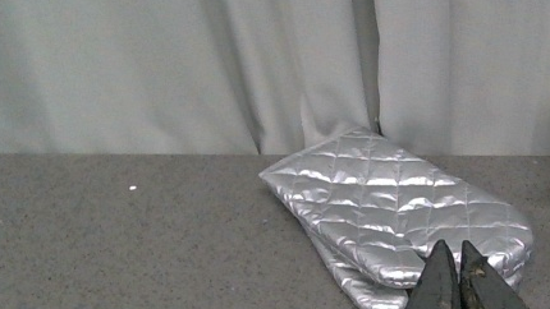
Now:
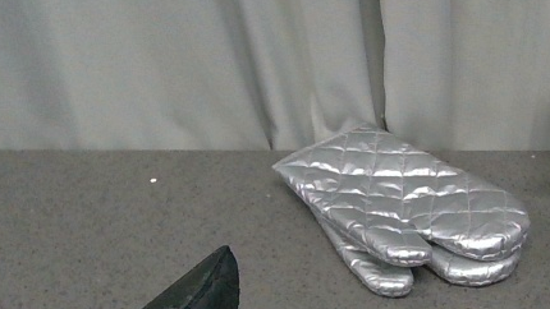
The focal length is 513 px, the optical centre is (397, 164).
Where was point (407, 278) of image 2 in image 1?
[402, 300]
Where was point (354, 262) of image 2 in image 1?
[345, 281]
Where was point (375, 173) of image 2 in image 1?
[368, 181]
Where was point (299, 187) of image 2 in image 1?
[287, 197]
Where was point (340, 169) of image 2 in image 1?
[331, 177]
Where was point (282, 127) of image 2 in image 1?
[270, 130]
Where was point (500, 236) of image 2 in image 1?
[502, 255]
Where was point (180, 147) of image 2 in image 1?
[163, 151]
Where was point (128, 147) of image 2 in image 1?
[107, 151]
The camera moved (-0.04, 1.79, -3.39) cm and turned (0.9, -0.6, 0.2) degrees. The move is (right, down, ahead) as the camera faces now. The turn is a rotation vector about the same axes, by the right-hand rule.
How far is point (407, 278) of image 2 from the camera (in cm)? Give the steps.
In image 1: (402, 300)
Lens distortion: small
Corrected for the turn = (402, 300) rotated by (-0.9, 0.6, -0.2) degrees = (408, 309)
Parallax in y = 309 - 278 = 31 px
Pixels from centre = 309 - 164 = 145 px
Depth = (focal length · move down - pixels from centre · move ahead) / parallax = (513 · 1.79 - 145 · (-3.39)) / 31 = (918.27 - (-491.55)) / 31 = 1409.82 / 31 = 45.5 cm
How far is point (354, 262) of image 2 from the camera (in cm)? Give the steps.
In image 1: (345, 281)
Lens distortion: small
Corrected for the turn = (345, 281) rotated by (-0.9, 0.6, -0.2) degrees = (351, 290)
Parallax in y = 290 - 262 = 28 px
Pixels from centre = 290 - 164 = 126 px
Depth = (focal length · move down - pixels from centre · move ahead) / parallax = (513 · 1.79 - 126 · (-3.39)) / 28 = (918.27 - (-427.14)) / 28 = 1345.41 / 28 = 48.1 cm
